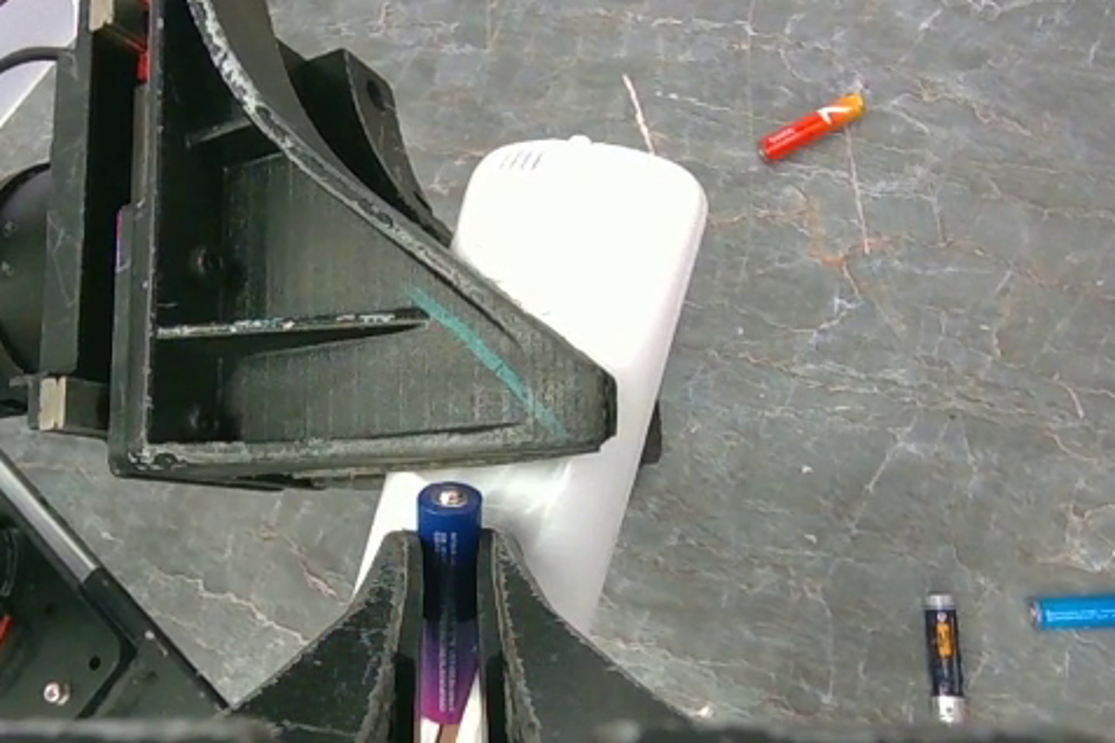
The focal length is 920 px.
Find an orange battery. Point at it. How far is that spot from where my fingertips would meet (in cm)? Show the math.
Where the fingertips would meet: at (449, 557), depth ≈ 14.9 cm
Orange battery: at (845, 110), depth ≈ 37.2 cm
Forward = object depth − fingertip depth = 37.2 − 14.9 = 22.3 cm
Right of the fingertips ≈ 15.9 cm
Down from the fingertips ≈ -15.5 cm
Distance = √(forward² + right² + down²) = √(22.3² + 15.9² + (-15.5)²) = 31.5 cm
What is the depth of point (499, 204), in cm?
15.9
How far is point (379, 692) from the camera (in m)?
0.086
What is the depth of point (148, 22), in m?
0.169
